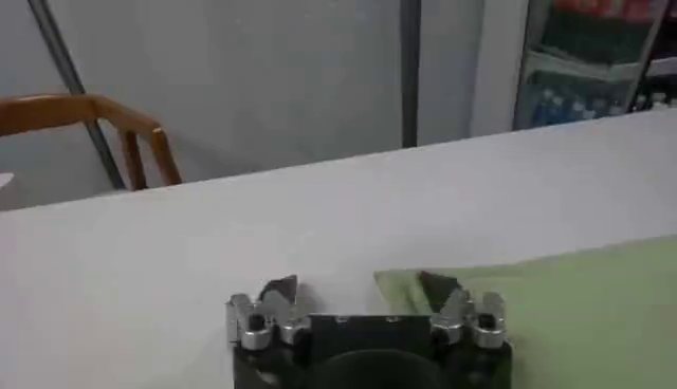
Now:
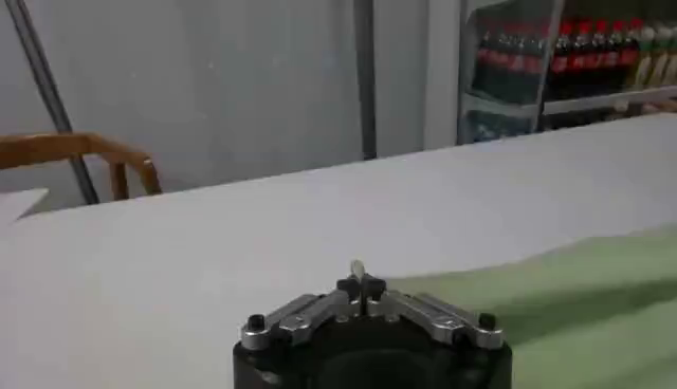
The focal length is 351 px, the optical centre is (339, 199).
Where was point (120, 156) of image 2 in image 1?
[129, 124]
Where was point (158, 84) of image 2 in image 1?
[173, 38]
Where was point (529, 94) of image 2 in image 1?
[625, 50]
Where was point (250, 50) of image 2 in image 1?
out of view
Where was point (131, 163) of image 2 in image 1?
[140, 132]
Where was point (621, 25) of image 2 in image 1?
out of view
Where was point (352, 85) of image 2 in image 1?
[393, 39]
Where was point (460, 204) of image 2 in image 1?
[602, 230]
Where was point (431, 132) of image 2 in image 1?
[481, 97]
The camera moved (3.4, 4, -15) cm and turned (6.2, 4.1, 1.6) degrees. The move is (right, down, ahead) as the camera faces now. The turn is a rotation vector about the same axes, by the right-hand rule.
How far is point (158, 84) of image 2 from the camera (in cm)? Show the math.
In image 1: (173, 38)
Lens distortion: small
Corrected for the turn = (173, 38) rotated by (-6.2, -4.1, -1.6) degrees = (145, 82)
Disparity in x = 145 − 158 = -13 px
Pixels from centre = 145 − 339 = -194 px
Depth = (focal length × move right − pixels from centre × move ahead) / disparity = (351 × 3.4 − (-194) × (-15)) / (-13) = (1193.4 − 2910) / (-13) = -1716.6 / (-13) = 132.0 cm
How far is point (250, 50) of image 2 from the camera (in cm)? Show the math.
In image 1: out of view, so can't triangulate
Estimated depth ≈ 138.9 cm
